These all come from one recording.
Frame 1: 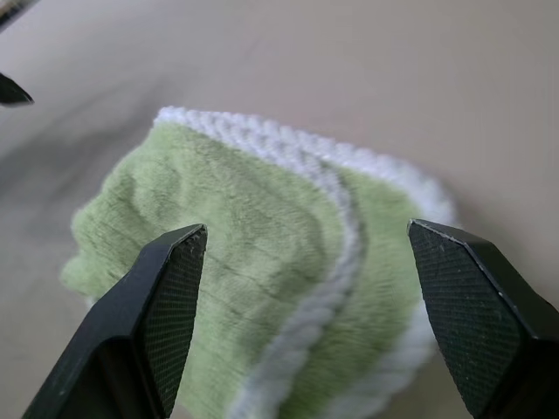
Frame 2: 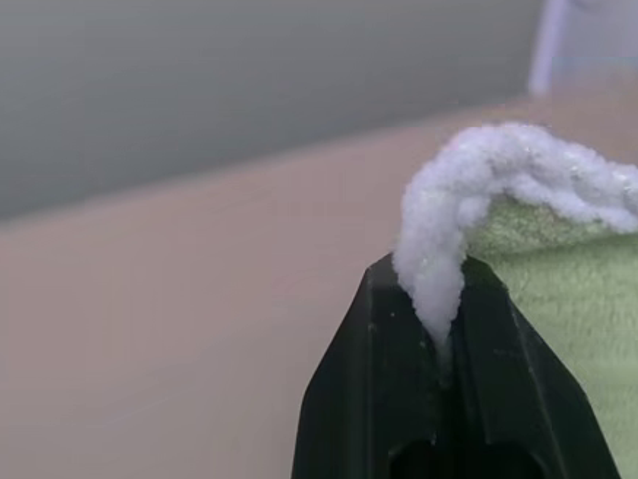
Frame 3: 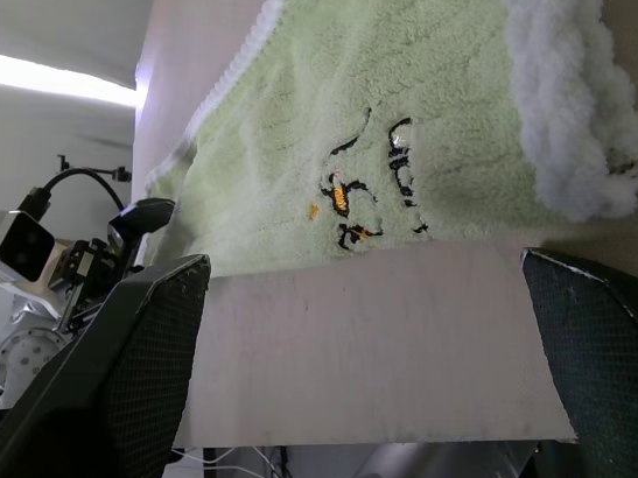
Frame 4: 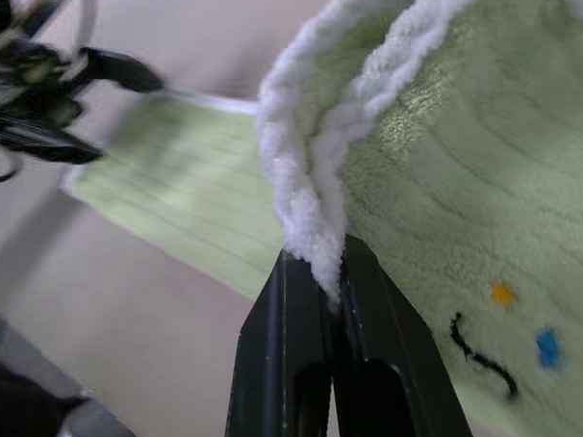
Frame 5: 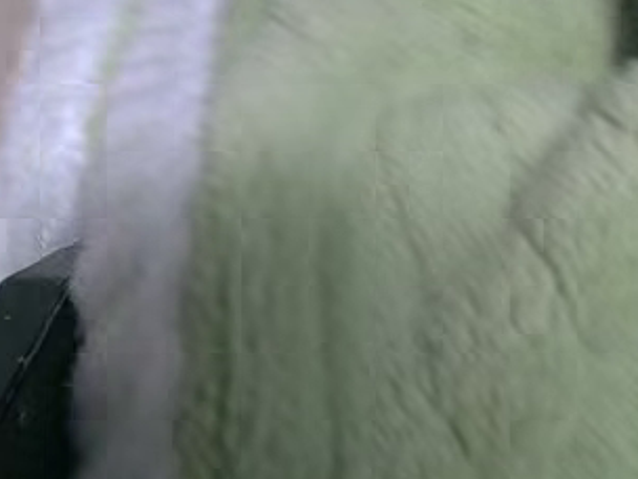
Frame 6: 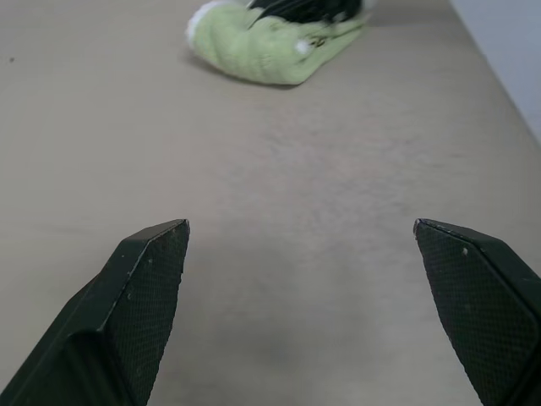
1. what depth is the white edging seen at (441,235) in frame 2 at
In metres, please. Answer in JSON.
{"value_m": 0.075}
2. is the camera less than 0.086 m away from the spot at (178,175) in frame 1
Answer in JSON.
{"value": false}
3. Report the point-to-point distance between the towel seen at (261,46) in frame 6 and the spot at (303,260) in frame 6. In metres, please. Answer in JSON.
{"value_m": 0.180}
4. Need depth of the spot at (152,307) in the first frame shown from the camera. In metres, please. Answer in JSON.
{"value_m": 0.062}
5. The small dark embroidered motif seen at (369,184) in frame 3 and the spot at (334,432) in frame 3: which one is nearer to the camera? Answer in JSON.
{"value": "small dark embroidered motif seen at (369,184) in frame 3"}
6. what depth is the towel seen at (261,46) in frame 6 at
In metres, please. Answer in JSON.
{"value_m": 0.263}
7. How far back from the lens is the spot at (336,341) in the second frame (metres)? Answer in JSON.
{"value_m": 0.071}
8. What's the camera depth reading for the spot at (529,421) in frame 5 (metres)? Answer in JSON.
{"value_m": 0.066}
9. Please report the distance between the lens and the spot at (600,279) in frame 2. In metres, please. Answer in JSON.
{"value_m": 0.095}
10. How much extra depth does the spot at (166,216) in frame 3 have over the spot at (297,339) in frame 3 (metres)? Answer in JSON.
{"value_m": 0.161}
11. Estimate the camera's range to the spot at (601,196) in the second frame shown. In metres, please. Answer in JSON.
{"value_m": 0.084}
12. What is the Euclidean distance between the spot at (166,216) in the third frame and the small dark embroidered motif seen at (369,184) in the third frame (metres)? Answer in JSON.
{"value_m": 0.272}
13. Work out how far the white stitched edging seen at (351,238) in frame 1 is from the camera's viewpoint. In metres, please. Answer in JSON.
{"value_m": 0.131}
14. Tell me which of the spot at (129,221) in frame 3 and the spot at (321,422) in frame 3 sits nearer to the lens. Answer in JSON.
{"value": "spot at (321,422) in frame 3"}
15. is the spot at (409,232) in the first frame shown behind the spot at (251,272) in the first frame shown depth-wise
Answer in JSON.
{"value": false}
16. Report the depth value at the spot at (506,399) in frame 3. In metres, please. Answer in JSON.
{"value_m": 0.108}
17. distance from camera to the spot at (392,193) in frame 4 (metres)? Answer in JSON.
{"value_m": 0.106}
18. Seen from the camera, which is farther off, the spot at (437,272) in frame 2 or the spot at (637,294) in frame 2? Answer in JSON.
{"value": "spot at (637,294) in frame 2"}
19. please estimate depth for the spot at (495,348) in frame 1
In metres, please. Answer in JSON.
{"value_m": 0.063}
